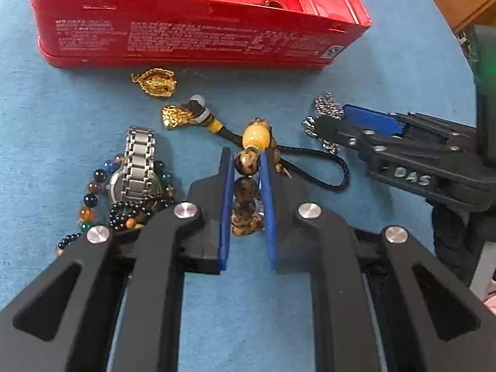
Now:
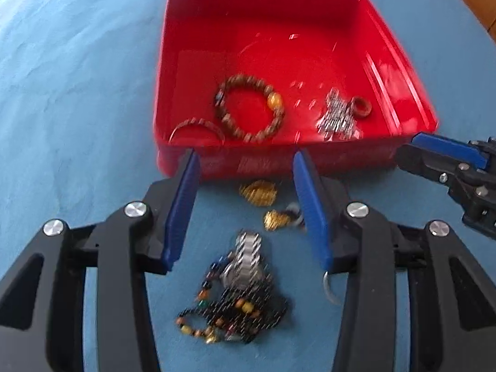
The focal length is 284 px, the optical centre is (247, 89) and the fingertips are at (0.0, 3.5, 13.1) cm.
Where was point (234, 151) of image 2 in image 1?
[123, 14]
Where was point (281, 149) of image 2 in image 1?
[182, 21]
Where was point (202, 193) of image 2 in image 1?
[87, 80]
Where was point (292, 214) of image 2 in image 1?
[195, 109]
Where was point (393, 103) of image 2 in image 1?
[317, 1]
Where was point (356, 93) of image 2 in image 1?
out of view
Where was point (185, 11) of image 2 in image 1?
out of view
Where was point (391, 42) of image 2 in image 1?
out of view
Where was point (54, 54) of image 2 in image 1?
out of view
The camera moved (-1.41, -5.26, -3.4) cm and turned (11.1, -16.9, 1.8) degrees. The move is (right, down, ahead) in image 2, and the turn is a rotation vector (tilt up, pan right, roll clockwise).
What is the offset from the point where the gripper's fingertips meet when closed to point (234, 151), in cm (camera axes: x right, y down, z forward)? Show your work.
Same point in image 1: (123, 14)
Lens distortion: too large to triangulate
Estimated depth ~ 18.1 cm
Right of the camera = (x - centre x) * depth / focal length = (234 - 247) * 18.1 / 284 = -0.8 cm
Down from the camera = (y - centre y) * depth / focal length = (151 - 89) * 18.1 / 284 = 4.0 cm
Offset = (right, down, depth) - fingertips = (-0.8, 4.0, 18.1) - (0.0, 3.5, 13.1) = (-0.8, 0.5, 5.0) cm
Is that point where the fingertips would close? no
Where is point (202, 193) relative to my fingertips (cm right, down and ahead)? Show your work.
Same point in image 1: (87, 80)
Lens distortion: too large to triangulate
Estimated depth ~ 21.0 cm
Right of the camera ~ -3.5 cm
Down from the camera ~ 8.1 cm
Offset = (right, down, depth) - fingertips = (-3.5, 8.1, 21.0) - (0.0, 3.5, 13.1) = (-3.5, 4.6, 7.9) cm
Is that point where the fingertips would close? no
